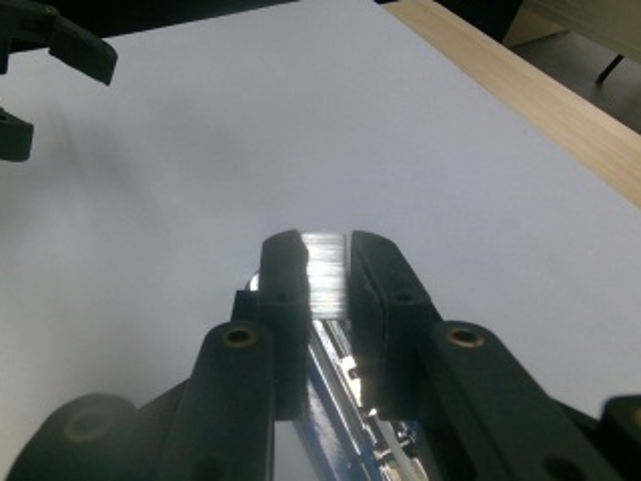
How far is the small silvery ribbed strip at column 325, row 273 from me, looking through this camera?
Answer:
0.096 meters.
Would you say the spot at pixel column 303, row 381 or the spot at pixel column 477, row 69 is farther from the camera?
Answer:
The spot at pixel column 477, row 69.
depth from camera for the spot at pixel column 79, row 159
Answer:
0.303 meters.
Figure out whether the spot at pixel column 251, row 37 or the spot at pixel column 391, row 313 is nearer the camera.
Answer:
The spot at pixel column 391, row 313.
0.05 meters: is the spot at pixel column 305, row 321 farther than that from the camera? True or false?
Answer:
True.
